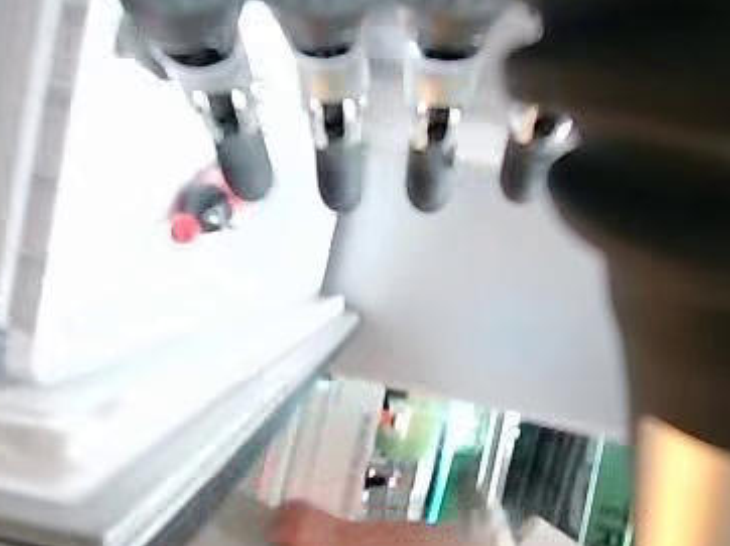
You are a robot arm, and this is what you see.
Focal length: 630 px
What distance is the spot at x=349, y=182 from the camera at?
19.5 cm
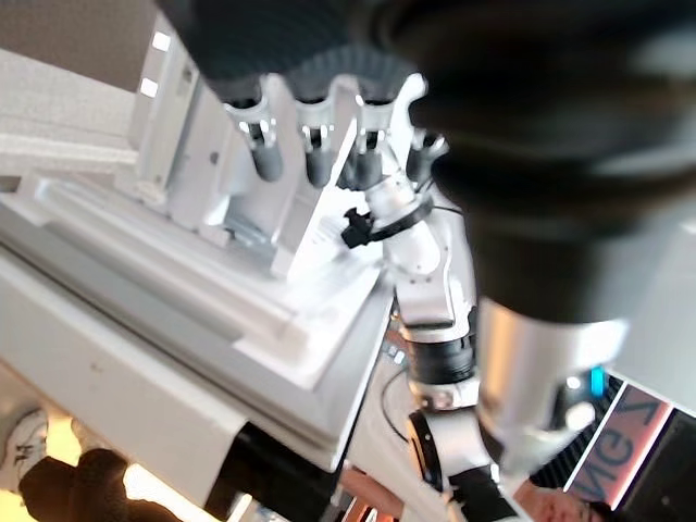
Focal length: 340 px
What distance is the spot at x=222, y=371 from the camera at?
17.2 cm
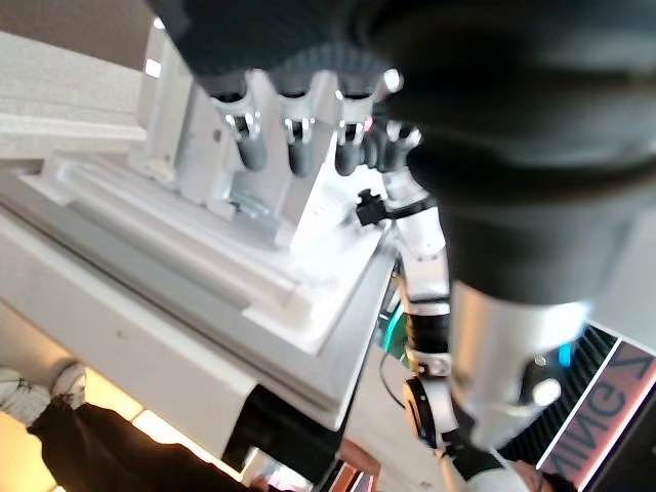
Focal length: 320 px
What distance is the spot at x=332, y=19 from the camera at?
6.1 cm
